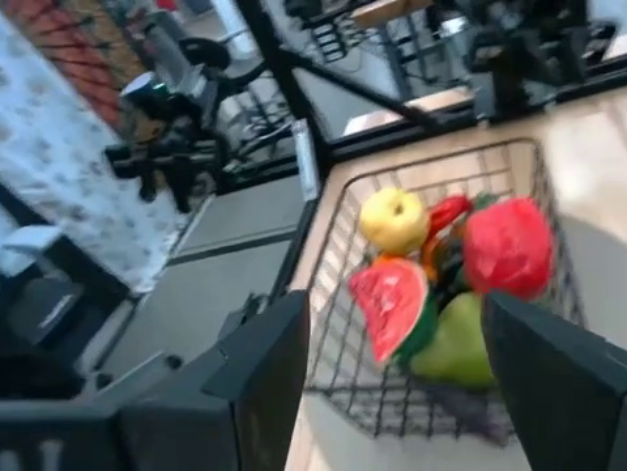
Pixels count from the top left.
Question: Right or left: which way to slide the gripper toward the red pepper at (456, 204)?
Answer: Right.

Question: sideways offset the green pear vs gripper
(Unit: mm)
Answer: 70mm to the right.

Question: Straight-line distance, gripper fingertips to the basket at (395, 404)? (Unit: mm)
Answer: 333mm.

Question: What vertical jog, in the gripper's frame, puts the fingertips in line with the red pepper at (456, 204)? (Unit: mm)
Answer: 80mm down.

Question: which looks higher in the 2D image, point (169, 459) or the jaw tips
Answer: The jaw tips.

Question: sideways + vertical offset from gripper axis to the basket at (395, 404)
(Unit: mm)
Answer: 26mm to the right and 242mm down.

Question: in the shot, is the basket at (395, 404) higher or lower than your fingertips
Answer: Lower.

